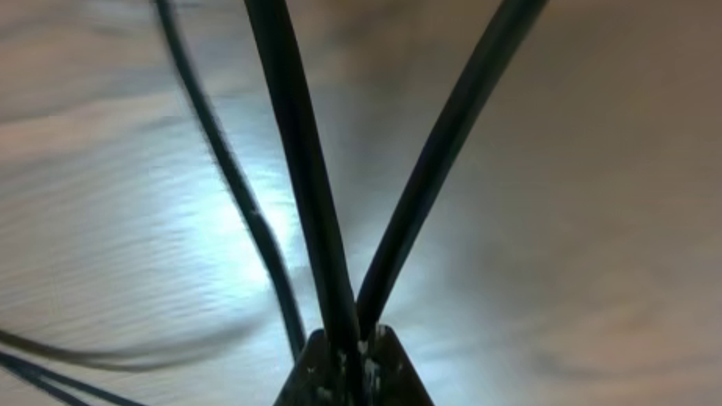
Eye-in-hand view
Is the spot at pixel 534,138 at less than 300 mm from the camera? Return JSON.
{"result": true}

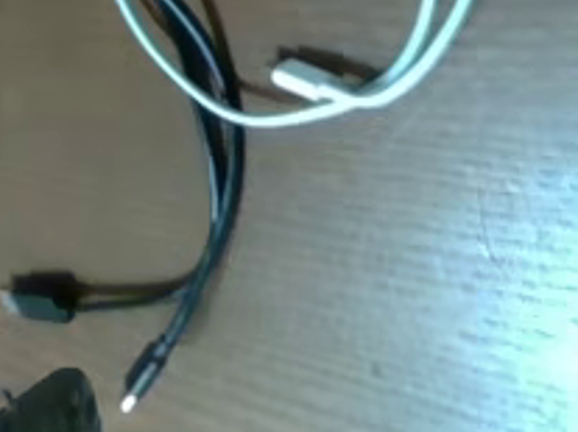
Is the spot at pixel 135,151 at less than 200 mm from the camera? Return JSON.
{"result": false}

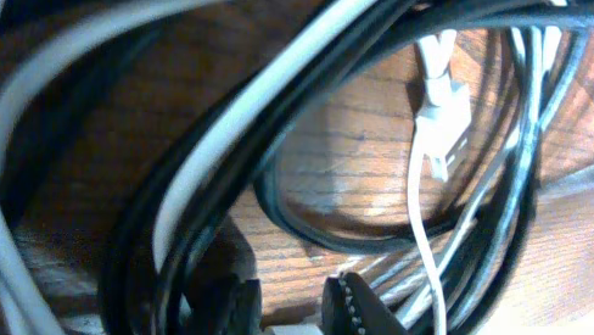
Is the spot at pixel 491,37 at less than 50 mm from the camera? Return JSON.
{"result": false}

